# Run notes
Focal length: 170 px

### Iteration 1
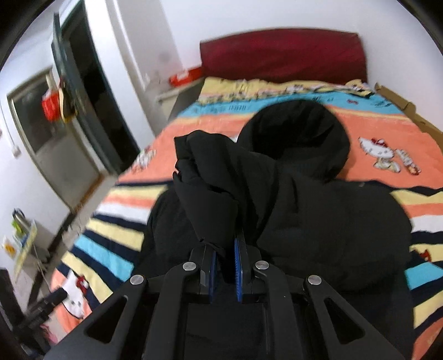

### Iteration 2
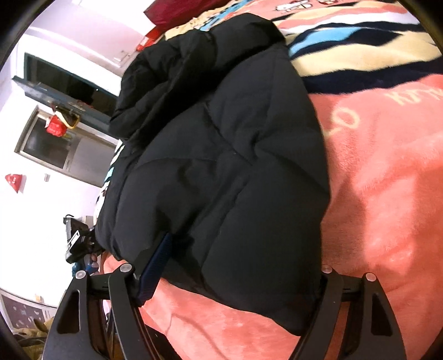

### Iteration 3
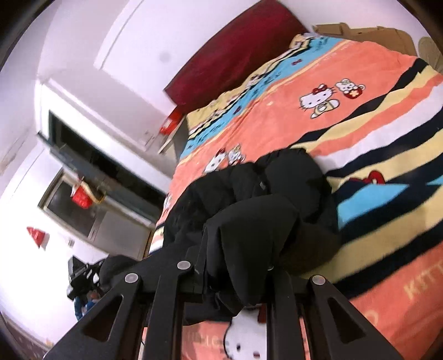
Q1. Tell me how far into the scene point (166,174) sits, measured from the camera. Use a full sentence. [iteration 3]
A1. Point (166,174) has a depth from the camera of 62.0 inches.

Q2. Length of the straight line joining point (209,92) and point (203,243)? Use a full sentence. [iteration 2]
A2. The actual distance between point (209,92) and point (203,243) is close to 7.5 inches.

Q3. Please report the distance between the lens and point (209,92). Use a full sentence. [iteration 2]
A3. The camera is separated from point (209,92) by 7.9 inches.

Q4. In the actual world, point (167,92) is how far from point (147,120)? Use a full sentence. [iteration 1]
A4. distance from point (167,92) to point (147,120) is roughly 13.4 inches

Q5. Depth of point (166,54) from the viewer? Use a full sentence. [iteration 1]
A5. Measured from the camera, point (166,54) is 45.2 inches away.

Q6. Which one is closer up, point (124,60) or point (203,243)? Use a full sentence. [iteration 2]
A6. Comparing point (124,60) with point (203,243), the nearer to the camera is point (203,243).

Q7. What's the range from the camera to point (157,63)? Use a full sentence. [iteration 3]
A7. Point (157,63) appears at a camera distance of 52.4 inches.

